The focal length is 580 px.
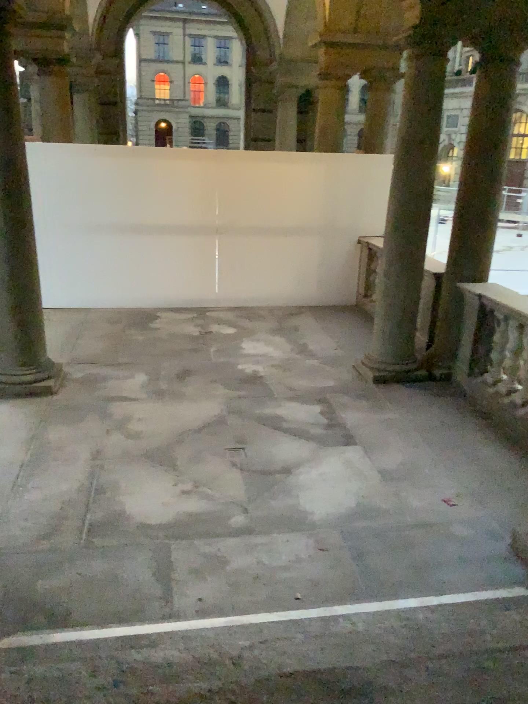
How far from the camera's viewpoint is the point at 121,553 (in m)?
3.23

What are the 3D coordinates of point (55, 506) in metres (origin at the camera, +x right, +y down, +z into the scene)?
(-1.29, 1.00, 3.62)

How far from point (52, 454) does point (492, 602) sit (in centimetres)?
302

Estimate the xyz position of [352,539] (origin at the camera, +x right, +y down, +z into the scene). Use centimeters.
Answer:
(52, 114, 343)

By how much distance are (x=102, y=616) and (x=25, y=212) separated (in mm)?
3446

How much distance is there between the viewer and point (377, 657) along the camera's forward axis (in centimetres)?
217

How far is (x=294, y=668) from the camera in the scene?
2.14 meters

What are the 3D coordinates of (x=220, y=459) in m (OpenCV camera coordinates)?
(-0.31, 0.84, 4.27)

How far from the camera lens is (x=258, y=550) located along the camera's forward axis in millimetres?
3305

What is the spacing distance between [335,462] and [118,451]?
1.60 metres

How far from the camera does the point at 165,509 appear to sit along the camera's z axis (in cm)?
365

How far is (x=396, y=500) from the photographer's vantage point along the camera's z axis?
12.6ft

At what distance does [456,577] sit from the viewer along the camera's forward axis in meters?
3.10

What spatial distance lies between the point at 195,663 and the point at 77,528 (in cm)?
146

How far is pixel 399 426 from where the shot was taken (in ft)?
15.9

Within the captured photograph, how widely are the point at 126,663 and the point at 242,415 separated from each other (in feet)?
9.25

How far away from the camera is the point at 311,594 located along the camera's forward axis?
2939 millimetres
